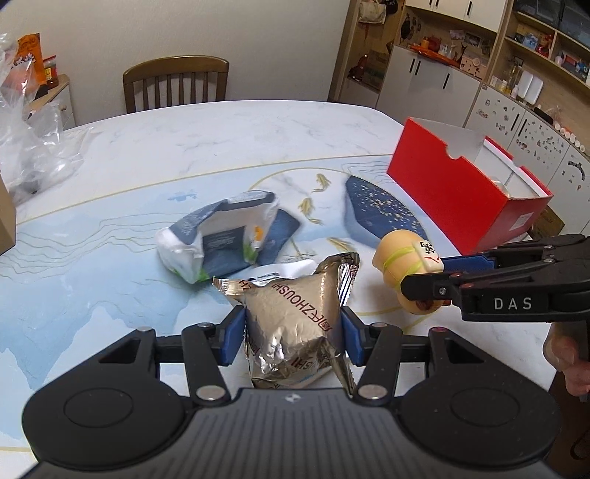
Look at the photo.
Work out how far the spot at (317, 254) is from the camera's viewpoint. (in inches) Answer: It's 11.4in away.
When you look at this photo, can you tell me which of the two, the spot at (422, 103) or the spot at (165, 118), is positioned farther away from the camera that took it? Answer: The spot at (422, 103), I'd say.
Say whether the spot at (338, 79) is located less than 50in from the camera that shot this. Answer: No
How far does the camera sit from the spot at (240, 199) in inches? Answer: The spot at (240, 199) sits about 8.5in away.
